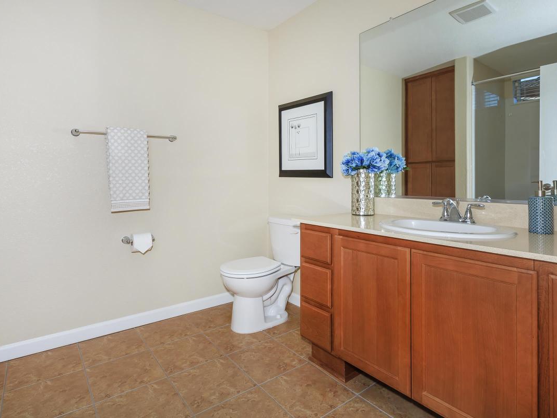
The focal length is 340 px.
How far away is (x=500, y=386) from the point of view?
3.78 feet

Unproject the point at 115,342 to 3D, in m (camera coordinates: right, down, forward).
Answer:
(-1.08, 0.88, 2.26)

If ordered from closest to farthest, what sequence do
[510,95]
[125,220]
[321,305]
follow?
1. [510,95]
2. [321,305]
3. [125,220]

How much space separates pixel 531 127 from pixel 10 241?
9.14 feet

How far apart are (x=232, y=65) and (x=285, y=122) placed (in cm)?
65

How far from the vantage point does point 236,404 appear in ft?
5.39

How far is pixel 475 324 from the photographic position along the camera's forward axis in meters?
1.20

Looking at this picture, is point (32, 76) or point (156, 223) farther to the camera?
point (156, 223)

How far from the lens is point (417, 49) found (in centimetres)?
195

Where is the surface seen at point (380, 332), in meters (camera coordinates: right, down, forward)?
(0.45, 0.55, 1.54)

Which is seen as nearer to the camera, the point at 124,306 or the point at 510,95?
the point at 510,95

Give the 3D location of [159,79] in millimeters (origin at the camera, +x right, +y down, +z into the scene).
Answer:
(-870, -943, 2506)

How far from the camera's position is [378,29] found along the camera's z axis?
2.13 m

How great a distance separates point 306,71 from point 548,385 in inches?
92.8

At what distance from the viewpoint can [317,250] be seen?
184 cm

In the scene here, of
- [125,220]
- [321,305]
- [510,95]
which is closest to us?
[510,95]

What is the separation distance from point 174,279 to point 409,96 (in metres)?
2.07

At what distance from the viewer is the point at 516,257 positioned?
1.10m

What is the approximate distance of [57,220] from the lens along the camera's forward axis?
2161 millimetres

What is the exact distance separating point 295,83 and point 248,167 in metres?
0.80

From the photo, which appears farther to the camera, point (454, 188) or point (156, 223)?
point (156, 223)

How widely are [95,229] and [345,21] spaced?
218 centimetres

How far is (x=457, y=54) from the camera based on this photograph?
1.77 m
